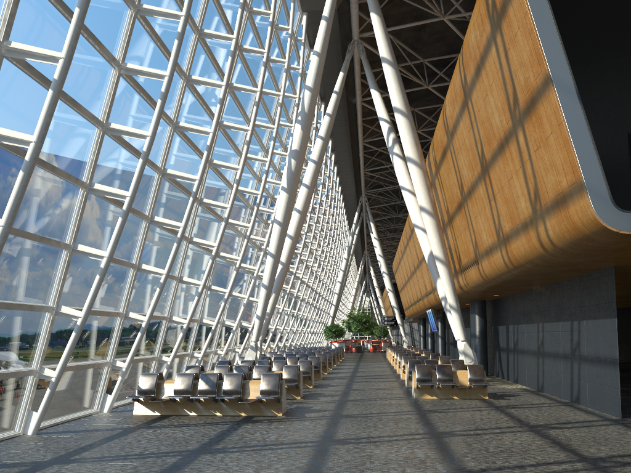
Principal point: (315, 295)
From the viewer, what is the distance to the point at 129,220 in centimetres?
1150

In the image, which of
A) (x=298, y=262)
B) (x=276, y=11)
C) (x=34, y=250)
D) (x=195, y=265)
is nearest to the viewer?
(x=34, y=250)

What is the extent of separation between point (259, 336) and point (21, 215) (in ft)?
38.9

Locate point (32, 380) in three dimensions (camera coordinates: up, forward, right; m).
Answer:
(-1.48, 9.45, -4.91)

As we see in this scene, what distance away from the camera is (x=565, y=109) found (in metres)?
7.68

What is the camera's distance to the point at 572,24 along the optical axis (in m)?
11.6

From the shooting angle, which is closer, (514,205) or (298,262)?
(514,205)

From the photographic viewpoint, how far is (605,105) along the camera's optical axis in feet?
43.9

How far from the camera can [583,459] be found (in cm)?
730

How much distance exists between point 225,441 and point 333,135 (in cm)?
2805

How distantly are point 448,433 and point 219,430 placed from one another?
4008 mm

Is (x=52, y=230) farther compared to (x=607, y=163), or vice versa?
(x=607, y=163)

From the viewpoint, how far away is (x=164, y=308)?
14.5 m

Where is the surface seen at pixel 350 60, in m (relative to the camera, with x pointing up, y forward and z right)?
(11.05, 25.56, 1.64)

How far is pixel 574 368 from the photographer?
1317 centimetres

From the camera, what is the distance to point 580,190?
7692mm

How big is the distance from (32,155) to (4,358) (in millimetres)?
3564

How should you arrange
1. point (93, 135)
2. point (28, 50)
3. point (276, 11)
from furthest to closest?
point (276, 11) > point (93, 135) > point (28, 50)

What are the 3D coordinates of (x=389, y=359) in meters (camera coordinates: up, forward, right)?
(-4.18, 35.15, 4.76)

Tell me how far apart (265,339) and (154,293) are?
641 inches

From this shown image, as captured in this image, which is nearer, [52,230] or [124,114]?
[52,230]

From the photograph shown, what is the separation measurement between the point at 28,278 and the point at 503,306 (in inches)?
637

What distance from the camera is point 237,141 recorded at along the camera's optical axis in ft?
56.5
